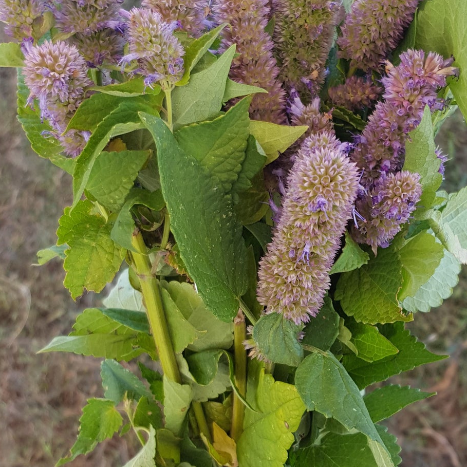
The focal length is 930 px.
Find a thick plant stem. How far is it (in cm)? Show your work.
Position in the image: (154, 309)
Edge pixels: (134, 232), (174, 383)
Span in the image = √((174 - 134)² + (383 - 232)²) = 156 px
Real span ≈ 5.3 cm
Depth = focal length · real span / span in the image = 930 · 5.3 / 156 = 31.6 cm
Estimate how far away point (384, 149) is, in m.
0.27
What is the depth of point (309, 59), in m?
0.28
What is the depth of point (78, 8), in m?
0.27
